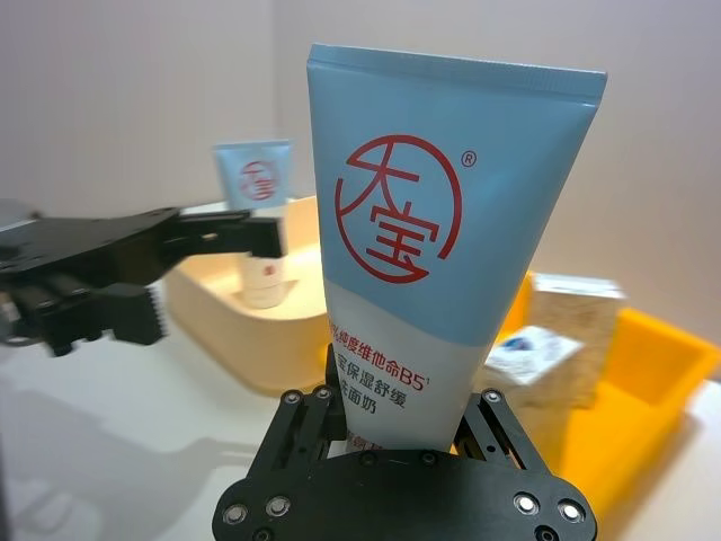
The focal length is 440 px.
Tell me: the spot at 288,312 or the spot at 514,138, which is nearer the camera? spot at 514,138
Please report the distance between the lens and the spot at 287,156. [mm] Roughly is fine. 450
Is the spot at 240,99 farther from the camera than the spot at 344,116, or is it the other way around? spot at 240,99
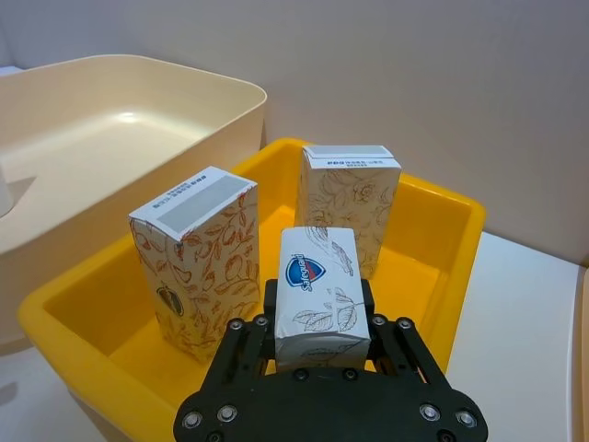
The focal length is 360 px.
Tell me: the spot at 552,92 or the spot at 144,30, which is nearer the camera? spot at 552,92
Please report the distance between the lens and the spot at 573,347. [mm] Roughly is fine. 259
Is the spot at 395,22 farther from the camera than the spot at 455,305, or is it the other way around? spot at 395,22
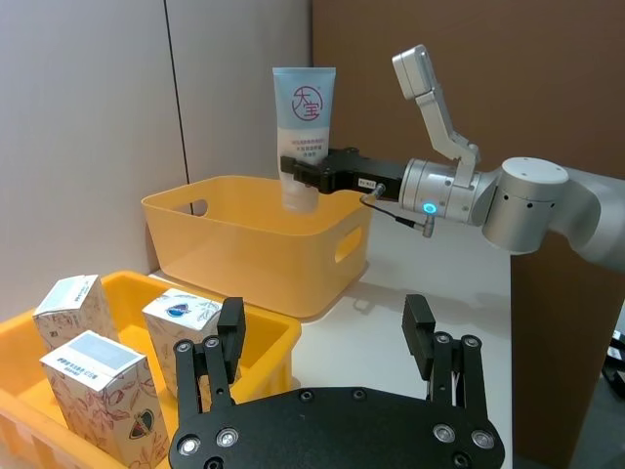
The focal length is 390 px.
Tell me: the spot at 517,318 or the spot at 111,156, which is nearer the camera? spot at 111,156
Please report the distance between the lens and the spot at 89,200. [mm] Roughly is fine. 483
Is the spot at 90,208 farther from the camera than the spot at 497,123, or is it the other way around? spot at 497,123
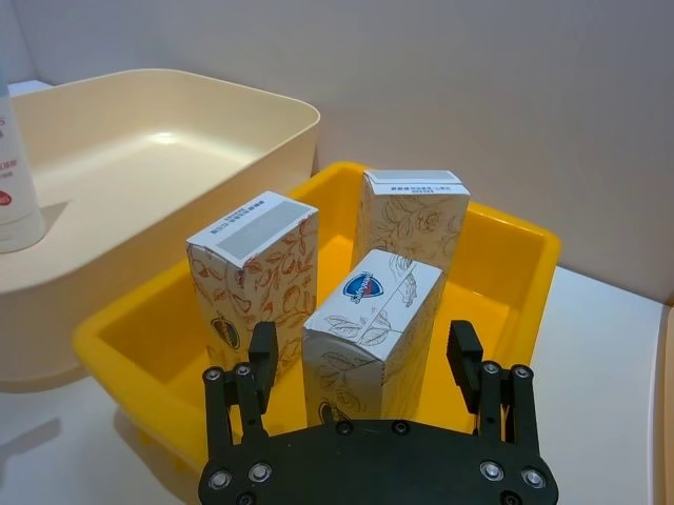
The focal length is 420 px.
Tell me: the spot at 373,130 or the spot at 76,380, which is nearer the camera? spot at 76,380
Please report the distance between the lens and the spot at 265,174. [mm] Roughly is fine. 332
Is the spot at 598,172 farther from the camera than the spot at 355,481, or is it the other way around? spot at 598,172
